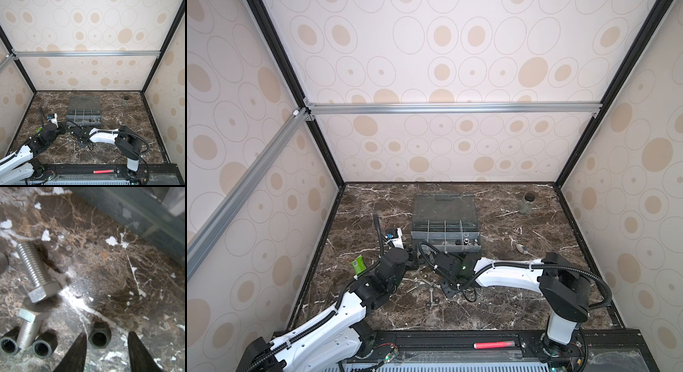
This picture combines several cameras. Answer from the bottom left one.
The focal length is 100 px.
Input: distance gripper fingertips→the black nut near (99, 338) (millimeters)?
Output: 18 mm.
